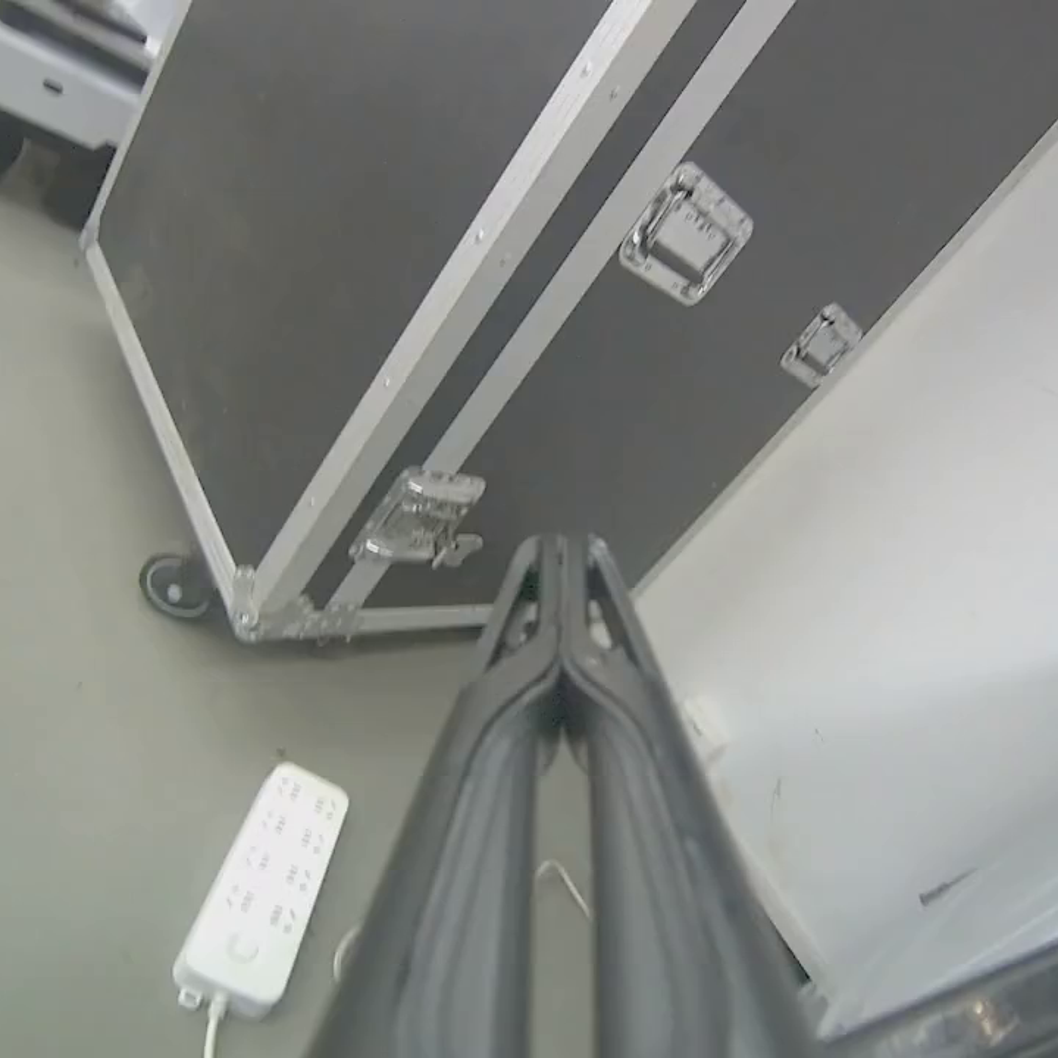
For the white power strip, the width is 99 mm.
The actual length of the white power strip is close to 256 mm.
